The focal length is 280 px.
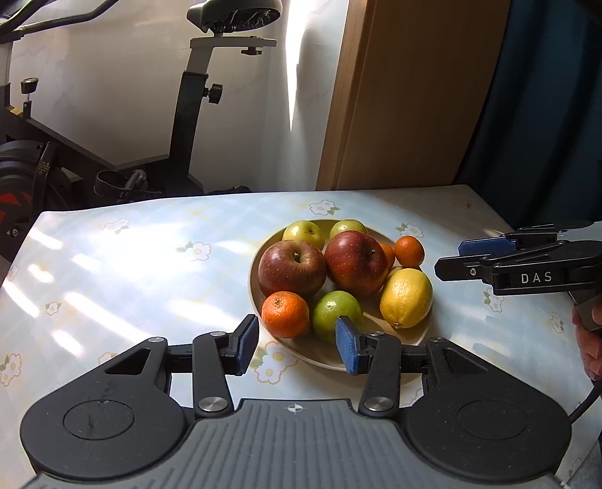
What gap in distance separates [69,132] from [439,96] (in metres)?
1.12

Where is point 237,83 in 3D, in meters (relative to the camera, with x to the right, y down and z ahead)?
(-0.202, -0.588, 0.824)

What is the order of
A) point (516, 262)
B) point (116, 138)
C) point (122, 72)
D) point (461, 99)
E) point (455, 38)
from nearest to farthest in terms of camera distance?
point (516, 262)
point (455, 38)
point (461, 99)
point (122, 72)
point (116, 138)

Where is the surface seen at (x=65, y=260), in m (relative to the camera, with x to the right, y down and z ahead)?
(-0.313, 0.008, 0.286)

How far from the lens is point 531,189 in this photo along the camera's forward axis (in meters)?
0.45

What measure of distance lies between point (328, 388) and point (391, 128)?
0.41 meters

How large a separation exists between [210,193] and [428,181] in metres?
0.84

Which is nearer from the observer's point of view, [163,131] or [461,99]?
[461,99]

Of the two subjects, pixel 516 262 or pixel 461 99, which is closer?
pixel 516 262

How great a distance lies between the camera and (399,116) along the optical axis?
417 millimetres

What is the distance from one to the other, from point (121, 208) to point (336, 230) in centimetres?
32.8

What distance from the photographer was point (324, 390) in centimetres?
23.0

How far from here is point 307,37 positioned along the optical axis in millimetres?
490

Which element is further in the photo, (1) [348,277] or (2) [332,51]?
(2) [332,51]

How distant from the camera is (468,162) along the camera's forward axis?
53.9 centimetres

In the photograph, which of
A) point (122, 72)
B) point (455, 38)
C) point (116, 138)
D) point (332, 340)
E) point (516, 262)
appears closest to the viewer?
point (516, 262)

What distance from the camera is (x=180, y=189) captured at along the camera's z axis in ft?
2.43

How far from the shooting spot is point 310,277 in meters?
0.25

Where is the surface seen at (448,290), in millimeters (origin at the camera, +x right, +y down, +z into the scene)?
(199, 47, 328)

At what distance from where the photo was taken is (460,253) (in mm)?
243

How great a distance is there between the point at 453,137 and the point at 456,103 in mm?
79

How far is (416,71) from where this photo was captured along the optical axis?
35.6 centimetres

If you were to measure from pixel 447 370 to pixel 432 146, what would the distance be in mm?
529
